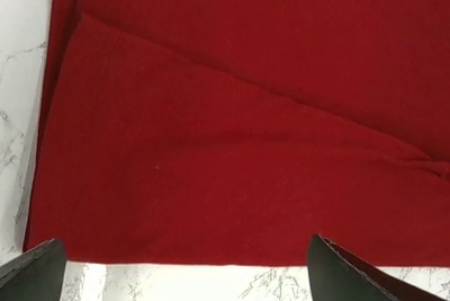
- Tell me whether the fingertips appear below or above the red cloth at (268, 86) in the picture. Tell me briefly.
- In the picture, the fingertips are below the red cloth at (268, 86).
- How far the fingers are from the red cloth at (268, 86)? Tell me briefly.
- From the end effector fingertips to the red cloth at (268, 86) it is 21.1 centimetres.
